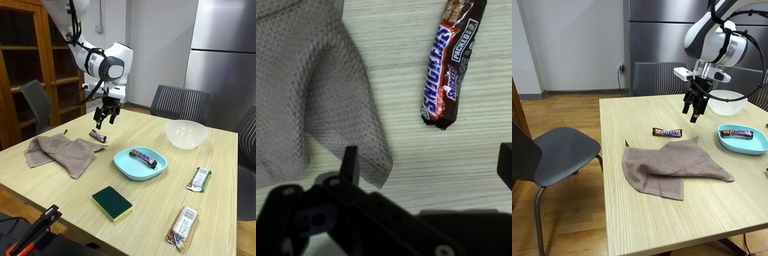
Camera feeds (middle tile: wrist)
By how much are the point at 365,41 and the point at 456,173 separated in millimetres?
158

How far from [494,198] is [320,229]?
8.23 inches

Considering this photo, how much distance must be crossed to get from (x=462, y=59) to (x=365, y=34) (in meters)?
0.093

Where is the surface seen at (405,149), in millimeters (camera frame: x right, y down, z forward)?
(21, 22, 260)

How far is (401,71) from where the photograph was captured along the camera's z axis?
250 mm

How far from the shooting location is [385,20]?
244 millimetres

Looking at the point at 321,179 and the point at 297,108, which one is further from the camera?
the point at 297,108

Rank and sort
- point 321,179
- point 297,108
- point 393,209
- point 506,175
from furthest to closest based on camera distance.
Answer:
1. point 297,108
2. point 506,175
3. point 321,179
4. point 393,209

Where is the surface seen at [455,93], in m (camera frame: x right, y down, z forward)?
(0.062, -0.030, 0.227)

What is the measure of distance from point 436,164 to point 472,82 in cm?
8.7

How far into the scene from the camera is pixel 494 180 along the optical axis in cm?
26.0

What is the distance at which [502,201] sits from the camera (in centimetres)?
26.2

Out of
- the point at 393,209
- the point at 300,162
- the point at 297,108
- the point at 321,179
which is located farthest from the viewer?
the point at 300,162

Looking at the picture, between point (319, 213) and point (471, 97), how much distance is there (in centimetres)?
19.3

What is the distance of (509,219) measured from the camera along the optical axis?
0.296 ft

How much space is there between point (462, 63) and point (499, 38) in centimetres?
4.6

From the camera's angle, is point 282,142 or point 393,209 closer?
point 393,209

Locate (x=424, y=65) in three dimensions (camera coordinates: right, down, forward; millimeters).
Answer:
(38, -60, 249)

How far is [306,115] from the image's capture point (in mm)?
257

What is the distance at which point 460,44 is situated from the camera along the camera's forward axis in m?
0.225

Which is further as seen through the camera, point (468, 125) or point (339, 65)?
point (468, 125)

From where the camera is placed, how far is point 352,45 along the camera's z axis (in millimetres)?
229

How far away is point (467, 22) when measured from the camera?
0.217m
